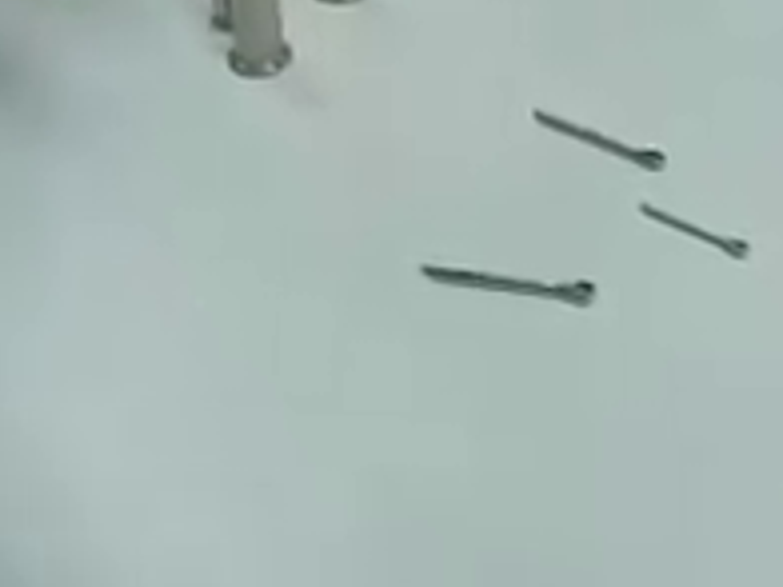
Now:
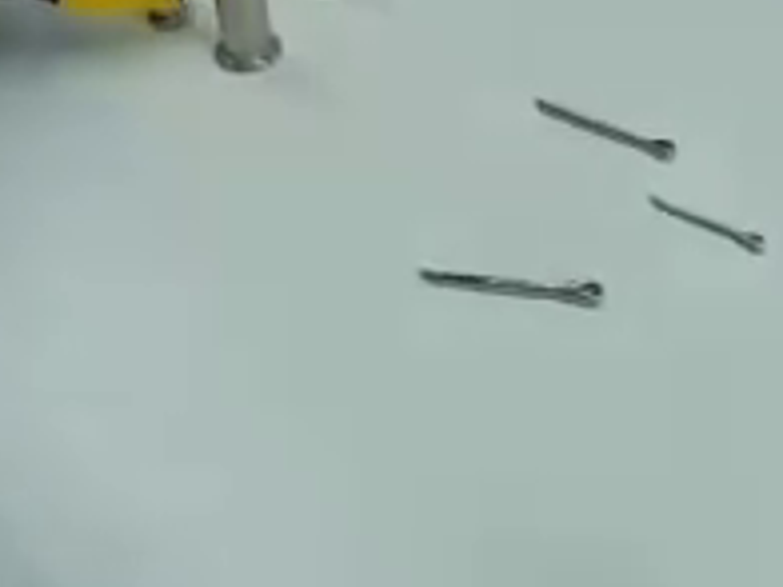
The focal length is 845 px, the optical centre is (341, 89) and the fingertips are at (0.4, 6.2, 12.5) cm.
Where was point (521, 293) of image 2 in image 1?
[517, 290]
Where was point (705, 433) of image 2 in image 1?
[692, 437]
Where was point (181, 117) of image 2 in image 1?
[192, 118]
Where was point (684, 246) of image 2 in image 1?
[672, 251]
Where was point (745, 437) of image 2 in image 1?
[727, 432]
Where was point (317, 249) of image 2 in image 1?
[322, 246]
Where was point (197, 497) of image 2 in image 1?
[204, 476]
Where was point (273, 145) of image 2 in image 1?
[280, 148]
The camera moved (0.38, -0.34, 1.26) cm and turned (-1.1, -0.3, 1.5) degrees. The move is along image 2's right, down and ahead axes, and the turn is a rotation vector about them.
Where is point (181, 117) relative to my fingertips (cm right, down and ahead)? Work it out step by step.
Same point in image 1: (192, 118)
Lens distortion: small
With the camera's turn undone = (192, 118) rotated by (1.1, 0.3, -1.5) degrees = (197, 106)
Shift in x = 197 - 181 = 16 px
Pixels from centre = 197 - 341 = -144 px
Depth = (focal length * move right - pixels from centre * move ahead) / shift = (845 * 0.38 - (-144) * 1.26) / 16 = (321.1 - (-181.44)) / 16 = 502.54 / 16 = 31.4 cm
Right of the camera = (x - centre x) * depth / focal length = (181 - 341) * 31.4 / 845 = -5.9 cm
Down from the camera = (y - centre y) * depth / focal length = (117 - 89) * 31.4 / 845 = 1.0 cm
From the fingertips = (right, down, depth) - fingertips = (-5.9, 1.0, 31.4) - (0.4, 6.2, 12.5) = (-6.3, -5.2, 18.9) cm
Between the fingers? no
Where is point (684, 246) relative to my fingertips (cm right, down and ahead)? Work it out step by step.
Same point in image 1: (672, 251)
Lens distortion: large, but it mostly cancels out here
With the camera's turn undone = (672, 251) rotated by (1.1, 0.3, -1.5) degrees = (680, 226)
Shift in y = 226 - 246 = -20 px
Pixels from centre = 226 - 89 = 137 px
Depth = (focal length * move down - pixels from centre * move ahead) / shift = (845 * (-0.34) - 137 * 1.26) / (-20) = (-287.3 - 172.62) / (-20) = -459.92 / (-20) = 23.0 cm
Right of the camera ≈ 10.0 cm
Down from the camera ≈ 4.6 cm
From the fingertips = (right, down, depth) - fingertips = (10.0, 4.6, 23.0) - (0.4, 6.2, 12.5) = (9.6, -1.6, 10.5) cm
Between the fingers? no
